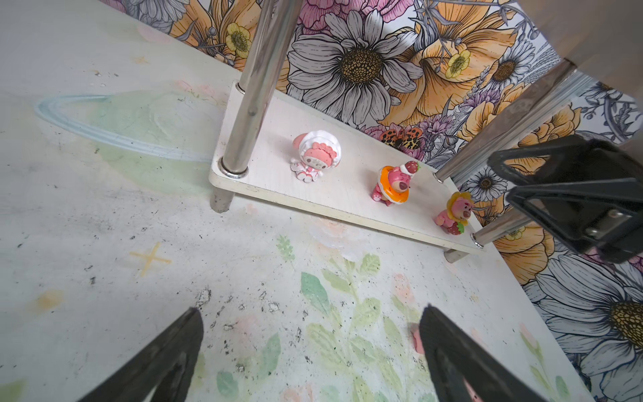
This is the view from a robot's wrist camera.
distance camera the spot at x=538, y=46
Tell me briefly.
Around 572 mm.
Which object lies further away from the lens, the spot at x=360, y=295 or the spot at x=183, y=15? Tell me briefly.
The farther one is the spot at x=183, y=15.
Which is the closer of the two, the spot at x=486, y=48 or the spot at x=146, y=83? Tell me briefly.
Going with the spot at x=146, y=83.
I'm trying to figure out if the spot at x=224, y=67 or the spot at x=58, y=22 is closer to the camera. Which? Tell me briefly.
The spot at x=58, y=22.
